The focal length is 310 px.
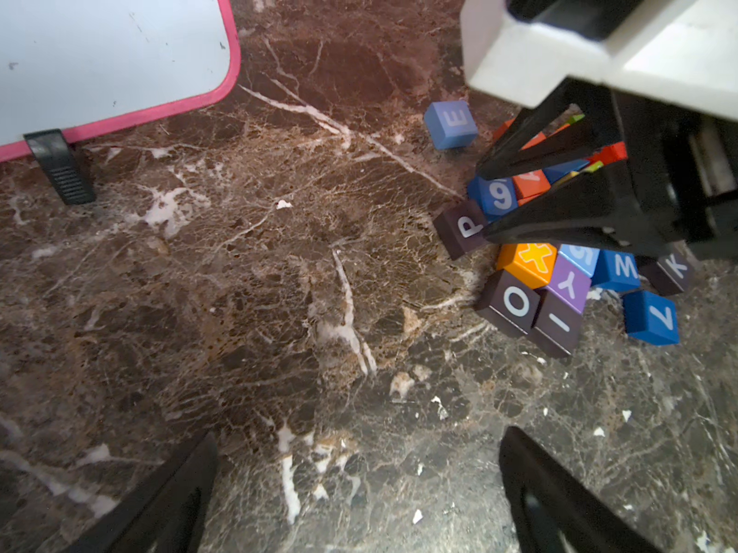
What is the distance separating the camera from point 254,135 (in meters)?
0.195

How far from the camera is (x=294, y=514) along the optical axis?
14.7 cm

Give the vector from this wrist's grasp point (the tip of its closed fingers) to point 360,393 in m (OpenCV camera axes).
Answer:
(-0.001, 0.012, 0.075)

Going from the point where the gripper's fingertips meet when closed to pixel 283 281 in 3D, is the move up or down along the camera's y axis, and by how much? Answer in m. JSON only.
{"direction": "up", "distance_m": 0.045}

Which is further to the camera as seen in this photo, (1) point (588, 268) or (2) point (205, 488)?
(1) point (588, 268)

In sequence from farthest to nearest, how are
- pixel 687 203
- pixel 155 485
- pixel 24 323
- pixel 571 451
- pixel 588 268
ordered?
pixel 588 268 > pixel 571 451 > pixel 24 323 > pixel 687 203 > pixel 155 485

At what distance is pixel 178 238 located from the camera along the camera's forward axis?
0.540 feet

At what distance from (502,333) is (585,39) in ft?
0.528

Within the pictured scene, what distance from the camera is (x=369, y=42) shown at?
0.248 m

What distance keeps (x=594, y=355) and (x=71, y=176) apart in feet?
1.065

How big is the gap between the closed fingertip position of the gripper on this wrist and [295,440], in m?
0.074

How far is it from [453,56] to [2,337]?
0.346 meters

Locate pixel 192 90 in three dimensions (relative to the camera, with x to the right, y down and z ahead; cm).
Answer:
(-9.8, -9.6, 16.4)

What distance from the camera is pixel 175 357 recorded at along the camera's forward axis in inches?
5.88

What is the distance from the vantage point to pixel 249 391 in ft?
0.510

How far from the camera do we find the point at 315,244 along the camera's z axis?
187mm

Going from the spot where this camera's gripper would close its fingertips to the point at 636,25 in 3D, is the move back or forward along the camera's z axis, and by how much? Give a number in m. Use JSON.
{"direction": "back", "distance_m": 0.022}

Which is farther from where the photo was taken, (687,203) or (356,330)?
(356,330)

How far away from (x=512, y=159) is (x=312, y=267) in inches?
5.36

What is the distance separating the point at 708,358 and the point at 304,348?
0.318 m

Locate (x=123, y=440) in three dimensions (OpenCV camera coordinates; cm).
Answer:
(-10.9, 6.8, 13.5)

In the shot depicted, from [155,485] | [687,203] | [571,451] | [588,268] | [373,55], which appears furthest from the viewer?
[373,55]

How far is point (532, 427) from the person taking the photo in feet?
0.645

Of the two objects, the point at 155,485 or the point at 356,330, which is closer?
the point at 155,485

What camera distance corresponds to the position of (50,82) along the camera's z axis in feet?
0.427

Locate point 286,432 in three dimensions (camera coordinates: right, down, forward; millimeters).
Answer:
(-42, 73, 156)

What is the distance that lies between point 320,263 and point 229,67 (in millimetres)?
116
